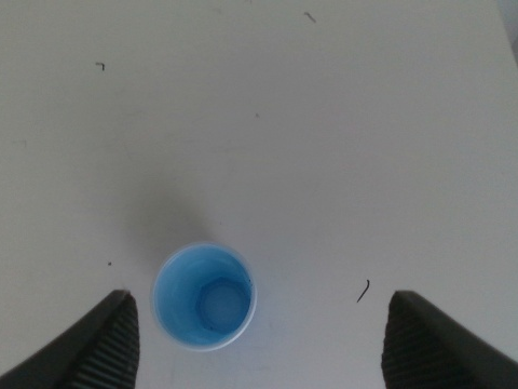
Along the line the hand is pointing, how far ahead of the fingertips does the cup at column 204, row 297 lie?
(A) 11.8 cm
(B) 23.7 cm
(B)
How far does the cup at column 204, row 297 sit to either side of the jaws?
(A) 3.2 cm to the right
(B) 3.2 cm to the left
(B)
